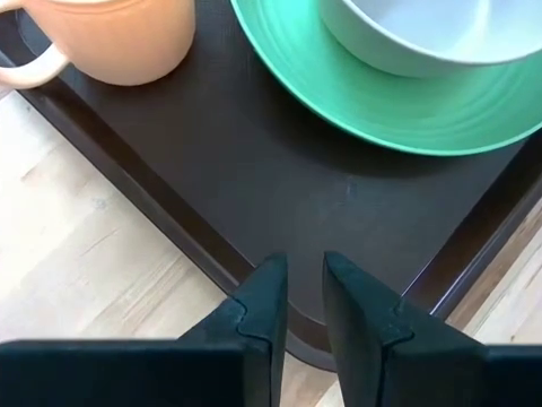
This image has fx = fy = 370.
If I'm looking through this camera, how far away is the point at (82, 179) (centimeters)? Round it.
Approximately 23 centimeters.
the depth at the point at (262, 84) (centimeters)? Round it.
25 centimeters or so.
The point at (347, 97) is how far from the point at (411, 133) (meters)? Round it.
Roughly 0.05 meters in a straight line.
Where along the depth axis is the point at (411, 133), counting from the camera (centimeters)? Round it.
24 centimeters or so.
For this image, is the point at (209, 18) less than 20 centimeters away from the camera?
No
